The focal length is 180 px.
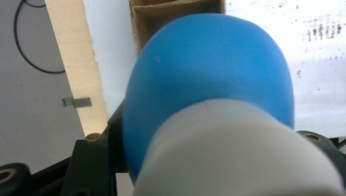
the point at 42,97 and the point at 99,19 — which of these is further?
the point at 42,97

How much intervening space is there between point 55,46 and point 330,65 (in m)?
1.194

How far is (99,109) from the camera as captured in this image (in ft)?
1.373

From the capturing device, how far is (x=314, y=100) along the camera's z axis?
0.380 m

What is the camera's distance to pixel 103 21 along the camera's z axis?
35.3 cm

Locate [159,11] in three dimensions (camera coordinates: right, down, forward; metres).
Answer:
(-0.016, -0.099, 0.203)

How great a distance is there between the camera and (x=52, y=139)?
1.164m

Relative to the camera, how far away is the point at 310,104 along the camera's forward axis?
0.382 meters

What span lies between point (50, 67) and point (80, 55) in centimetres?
83.4

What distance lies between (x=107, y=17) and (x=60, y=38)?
118 mm

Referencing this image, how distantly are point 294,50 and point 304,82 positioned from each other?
75 mm

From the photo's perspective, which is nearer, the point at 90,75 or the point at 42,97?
the point at 90,75

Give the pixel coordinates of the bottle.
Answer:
(208, 69)

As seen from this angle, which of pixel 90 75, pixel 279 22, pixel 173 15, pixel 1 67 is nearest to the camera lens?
pixel 173 15

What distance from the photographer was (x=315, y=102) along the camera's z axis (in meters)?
0.381

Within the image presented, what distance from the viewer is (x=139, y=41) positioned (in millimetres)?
201

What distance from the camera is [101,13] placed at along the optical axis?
349 mm

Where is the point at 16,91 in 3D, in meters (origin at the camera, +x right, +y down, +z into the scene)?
(-0.959, -0.044, 1.077)
